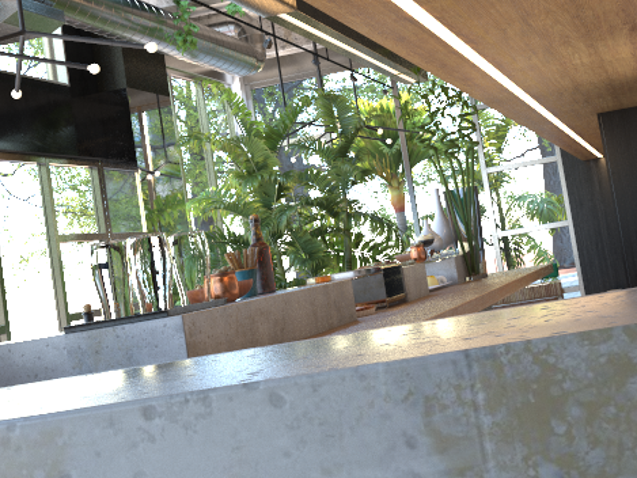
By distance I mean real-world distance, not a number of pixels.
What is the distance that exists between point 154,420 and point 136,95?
454 inches

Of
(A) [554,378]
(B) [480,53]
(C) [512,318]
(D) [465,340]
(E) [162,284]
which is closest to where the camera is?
(A) [554,378]

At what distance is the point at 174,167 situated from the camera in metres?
12.6

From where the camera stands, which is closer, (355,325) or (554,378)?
(554,378)

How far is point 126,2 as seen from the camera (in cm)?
1037

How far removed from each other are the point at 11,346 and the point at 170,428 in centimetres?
251

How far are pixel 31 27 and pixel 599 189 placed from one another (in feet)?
25.5

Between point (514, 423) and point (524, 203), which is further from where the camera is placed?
point (524, 203)

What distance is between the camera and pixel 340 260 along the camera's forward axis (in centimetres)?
1249

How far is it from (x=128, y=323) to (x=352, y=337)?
216 cm

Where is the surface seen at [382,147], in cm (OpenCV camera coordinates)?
(82, -118, 1546)

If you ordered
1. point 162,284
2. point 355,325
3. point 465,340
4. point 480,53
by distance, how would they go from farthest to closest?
point 480,53 > point 355,325 > point 162,284 > point 465,340

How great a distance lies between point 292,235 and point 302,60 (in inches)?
178

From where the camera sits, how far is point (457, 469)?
0.63m

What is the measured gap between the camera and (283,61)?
15.7 metres

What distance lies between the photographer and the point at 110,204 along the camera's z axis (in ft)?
38.9

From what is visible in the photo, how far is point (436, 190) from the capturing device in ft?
22.6

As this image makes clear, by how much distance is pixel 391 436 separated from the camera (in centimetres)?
64

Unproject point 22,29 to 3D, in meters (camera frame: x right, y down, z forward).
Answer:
(-1.69, -1.21, 7.05)

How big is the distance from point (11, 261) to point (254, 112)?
6.16 m

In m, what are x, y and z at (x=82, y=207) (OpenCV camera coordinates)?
(-2.18, -0.31, 11.55)

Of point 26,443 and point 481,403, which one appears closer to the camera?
point 481,403

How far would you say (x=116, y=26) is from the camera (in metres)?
10.3
